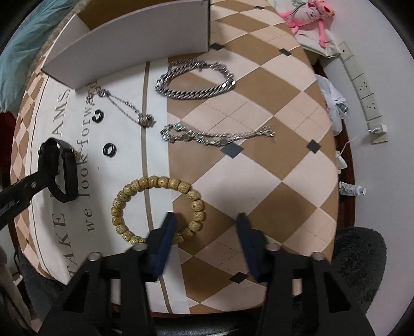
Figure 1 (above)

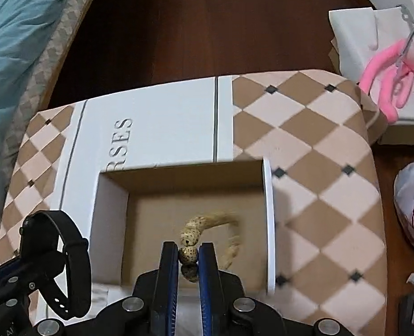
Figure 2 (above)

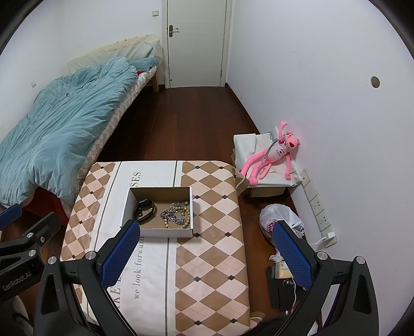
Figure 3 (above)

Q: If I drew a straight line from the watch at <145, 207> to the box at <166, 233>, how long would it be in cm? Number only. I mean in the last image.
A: 13.1
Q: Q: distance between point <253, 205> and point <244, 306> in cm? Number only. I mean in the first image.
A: 11.9
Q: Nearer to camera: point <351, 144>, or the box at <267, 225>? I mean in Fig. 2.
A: box at <267, 225>
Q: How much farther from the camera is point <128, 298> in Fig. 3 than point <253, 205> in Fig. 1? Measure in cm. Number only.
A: 14.8
